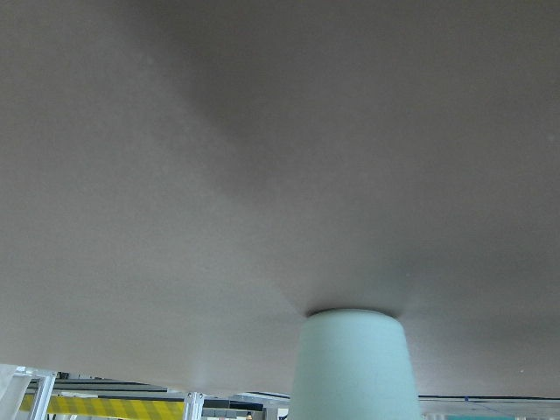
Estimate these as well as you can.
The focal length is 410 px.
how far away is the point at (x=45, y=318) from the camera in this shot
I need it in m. 0.30 m.
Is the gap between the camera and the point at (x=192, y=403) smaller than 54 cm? No.
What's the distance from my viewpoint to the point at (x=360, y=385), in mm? 192 mm.
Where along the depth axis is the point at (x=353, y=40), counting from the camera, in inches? 3 in.
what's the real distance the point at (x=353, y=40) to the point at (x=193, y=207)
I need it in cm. 8 cm.
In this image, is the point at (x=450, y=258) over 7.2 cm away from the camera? Yes.
